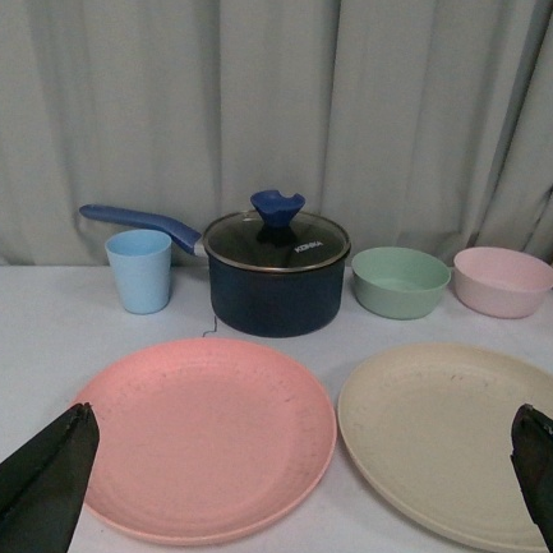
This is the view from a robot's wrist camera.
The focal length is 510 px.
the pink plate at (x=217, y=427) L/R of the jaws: left
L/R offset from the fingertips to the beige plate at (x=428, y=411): right: 15.6cm
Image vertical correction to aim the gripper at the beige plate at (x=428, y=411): down
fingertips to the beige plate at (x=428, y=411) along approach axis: 27.3cm
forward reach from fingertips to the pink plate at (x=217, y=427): 25.8cm
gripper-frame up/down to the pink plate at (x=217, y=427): down: 25.3cm
